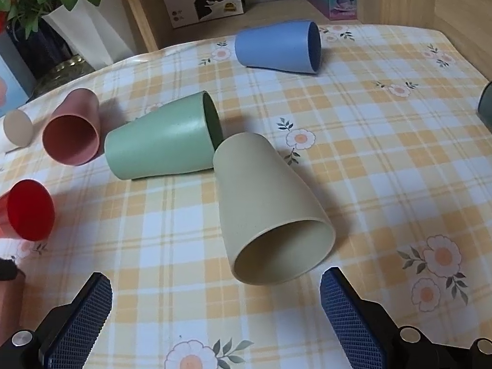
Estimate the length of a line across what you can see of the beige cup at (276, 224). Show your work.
Real span ≈ 11.4 cm
Edge pixels: (255, 133), (289, 279)
Span in pixels = √((289 − 255)² + (279 − 133)²) = 150 px
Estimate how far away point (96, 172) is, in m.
0.326
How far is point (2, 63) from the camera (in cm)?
50.0
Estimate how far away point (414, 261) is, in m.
0.188
